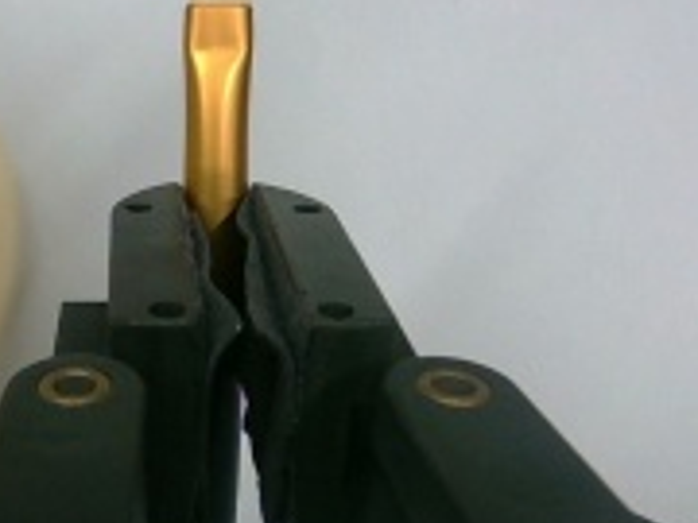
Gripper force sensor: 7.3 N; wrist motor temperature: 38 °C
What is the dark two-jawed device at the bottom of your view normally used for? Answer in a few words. Gripping and holding objects
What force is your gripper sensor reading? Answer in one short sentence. My gripper force sensor reads 7.3 N.
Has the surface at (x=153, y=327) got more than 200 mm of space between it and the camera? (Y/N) N
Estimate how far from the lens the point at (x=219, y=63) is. I'd estimate 99 mm.
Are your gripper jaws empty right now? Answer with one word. No
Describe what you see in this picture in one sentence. A dark two-jawed gripper holds a shiny gold piece with a flattened end over a plain pale background, with part of a cream-coloured object at the left edge.
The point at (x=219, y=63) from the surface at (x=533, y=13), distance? That's roughly 114 mm.
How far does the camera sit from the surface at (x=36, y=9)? Roughly 176 mm from the viewpoint.
